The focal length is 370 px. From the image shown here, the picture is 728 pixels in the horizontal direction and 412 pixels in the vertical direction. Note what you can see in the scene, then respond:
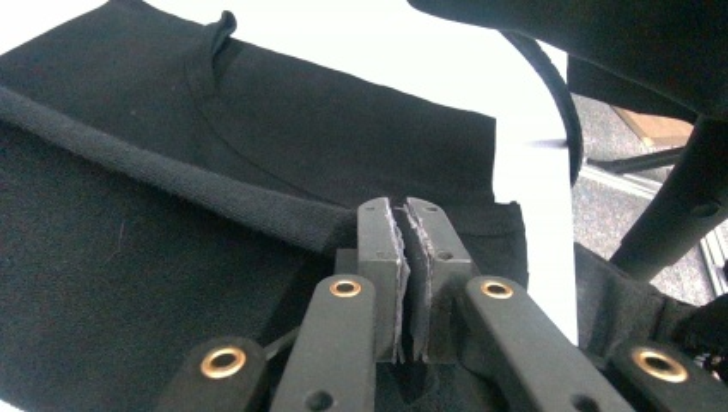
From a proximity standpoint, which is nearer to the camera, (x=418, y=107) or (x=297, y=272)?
(x=297, y=272)

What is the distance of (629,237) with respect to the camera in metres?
0.435

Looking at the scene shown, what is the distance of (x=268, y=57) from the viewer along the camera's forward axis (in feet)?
0.923

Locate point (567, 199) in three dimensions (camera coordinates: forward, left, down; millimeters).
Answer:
(240, -132, -4)

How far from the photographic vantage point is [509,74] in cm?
32.4

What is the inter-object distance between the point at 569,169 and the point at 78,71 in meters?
0.334

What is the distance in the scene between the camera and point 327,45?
31.1cm

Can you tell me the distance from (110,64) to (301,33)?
0.475 ft

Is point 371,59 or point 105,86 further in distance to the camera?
point 371,59

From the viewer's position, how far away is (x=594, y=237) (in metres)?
1.076

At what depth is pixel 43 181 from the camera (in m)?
0.186

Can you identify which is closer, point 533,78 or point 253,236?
point 253,236

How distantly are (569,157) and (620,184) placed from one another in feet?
3.863

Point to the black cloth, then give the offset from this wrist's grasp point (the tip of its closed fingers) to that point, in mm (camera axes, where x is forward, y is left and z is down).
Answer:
[258,210], offset (47, 55, -6)

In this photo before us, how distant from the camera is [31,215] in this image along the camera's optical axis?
17.5cm

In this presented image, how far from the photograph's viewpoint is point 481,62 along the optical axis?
32.9 centimetres

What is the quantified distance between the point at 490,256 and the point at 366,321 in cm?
13.4

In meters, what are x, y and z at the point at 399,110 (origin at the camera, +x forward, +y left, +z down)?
(0.266, -0.025, -0.068)
